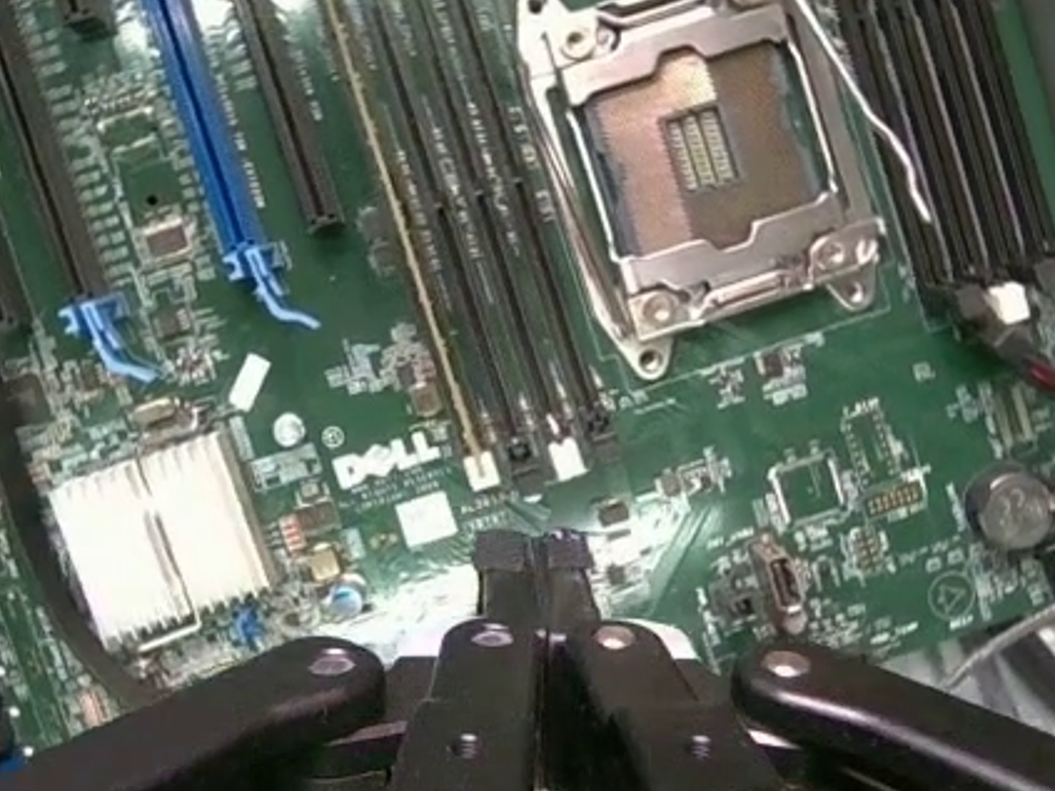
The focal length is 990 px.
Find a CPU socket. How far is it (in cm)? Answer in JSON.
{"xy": [702, 155], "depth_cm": 25.0}
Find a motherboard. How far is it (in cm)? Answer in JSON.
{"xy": [480, 103], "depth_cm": 24.6}
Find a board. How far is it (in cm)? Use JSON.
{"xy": [806, 422], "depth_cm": 25.5}
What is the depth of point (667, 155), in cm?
24.9
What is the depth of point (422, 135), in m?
0.244
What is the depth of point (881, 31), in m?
0.251
